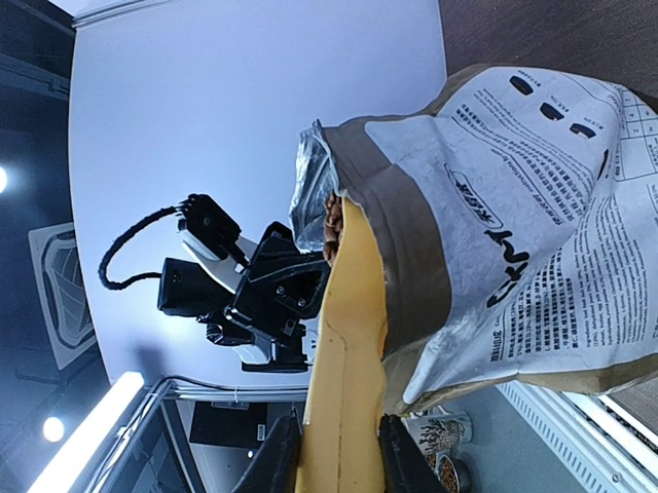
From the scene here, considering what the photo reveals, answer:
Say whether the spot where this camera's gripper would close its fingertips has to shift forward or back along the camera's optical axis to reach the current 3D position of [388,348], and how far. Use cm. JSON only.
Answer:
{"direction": "forward", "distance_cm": 3.8}

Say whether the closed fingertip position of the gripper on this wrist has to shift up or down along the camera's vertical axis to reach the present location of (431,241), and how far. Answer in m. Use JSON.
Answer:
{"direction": "up", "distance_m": 0.055}

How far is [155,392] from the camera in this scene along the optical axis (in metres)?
0.737

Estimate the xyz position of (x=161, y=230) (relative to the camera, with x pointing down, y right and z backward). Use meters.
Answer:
(-0.031, -0.400, -0.743)

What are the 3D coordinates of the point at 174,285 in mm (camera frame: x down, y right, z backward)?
(41, -161, -326)

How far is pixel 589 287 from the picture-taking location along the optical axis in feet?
0.467

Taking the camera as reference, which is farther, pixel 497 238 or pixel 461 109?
pixel 461 109

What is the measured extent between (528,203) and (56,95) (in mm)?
3051

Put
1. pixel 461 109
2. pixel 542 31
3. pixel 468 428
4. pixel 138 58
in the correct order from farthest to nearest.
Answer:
pixel 138 58, pixel 468 428, pixel 542 31, pixel 461 109

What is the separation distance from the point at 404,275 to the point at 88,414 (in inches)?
29.52

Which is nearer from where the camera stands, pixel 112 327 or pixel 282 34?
pixel 282 34

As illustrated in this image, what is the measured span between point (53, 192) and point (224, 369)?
2244 millimetres

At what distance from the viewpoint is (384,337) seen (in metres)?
0.118

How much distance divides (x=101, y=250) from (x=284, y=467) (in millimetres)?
883

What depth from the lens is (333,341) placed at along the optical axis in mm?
109

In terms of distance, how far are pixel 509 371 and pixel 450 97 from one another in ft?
0.514

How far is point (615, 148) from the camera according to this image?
5.13 inches

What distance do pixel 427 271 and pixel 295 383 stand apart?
0.791 m

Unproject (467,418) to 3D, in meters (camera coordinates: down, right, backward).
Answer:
(0.364, 0.277, -0.630)

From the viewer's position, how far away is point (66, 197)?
2.127 meters

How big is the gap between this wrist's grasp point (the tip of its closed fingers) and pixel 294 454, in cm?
2.3

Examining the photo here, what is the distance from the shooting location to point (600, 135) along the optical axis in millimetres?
129

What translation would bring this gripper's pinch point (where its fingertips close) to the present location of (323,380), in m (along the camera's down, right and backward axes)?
(-0.015, -0.005, -0.005)

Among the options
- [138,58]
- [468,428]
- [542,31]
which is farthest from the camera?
[138,58]

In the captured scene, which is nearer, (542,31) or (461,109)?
(461,109)

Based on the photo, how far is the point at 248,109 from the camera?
71.7cm

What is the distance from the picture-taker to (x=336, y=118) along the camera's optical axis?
738 mm
